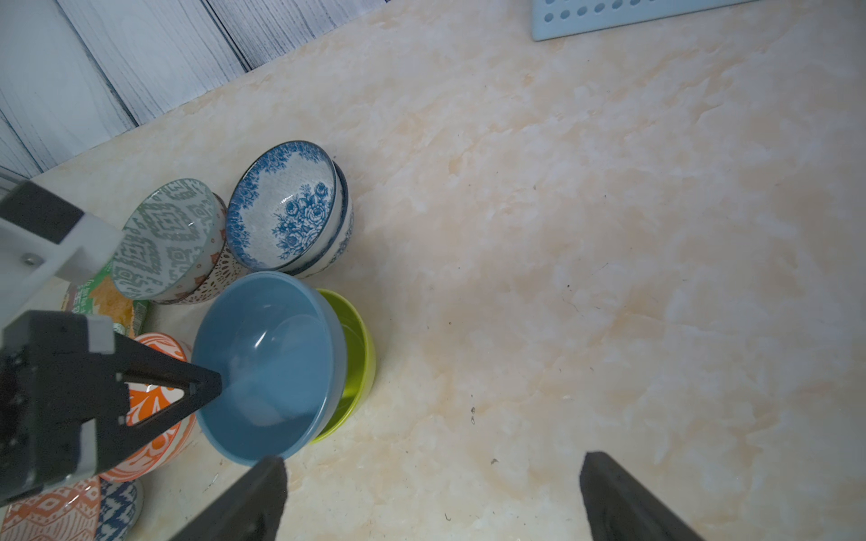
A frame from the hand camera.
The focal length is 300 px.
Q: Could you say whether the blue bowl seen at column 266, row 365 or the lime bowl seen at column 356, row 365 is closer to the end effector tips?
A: lime bowl
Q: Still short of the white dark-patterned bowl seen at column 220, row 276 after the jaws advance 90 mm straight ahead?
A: yep
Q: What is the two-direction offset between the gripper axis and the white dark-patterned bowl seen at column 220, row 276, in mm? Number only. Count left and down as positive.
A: 202, 39
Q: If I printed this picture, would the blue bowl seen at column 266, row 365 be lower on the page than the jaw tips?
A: nope
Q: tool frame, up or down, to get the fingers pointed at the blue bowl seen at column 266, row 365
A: down
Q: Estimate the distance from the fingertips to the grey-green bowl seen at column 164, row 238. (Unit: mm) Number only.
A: 358
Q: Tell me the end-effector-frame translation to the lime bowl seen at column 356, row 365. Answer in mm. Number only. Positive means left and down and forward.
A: 55, 67, 114
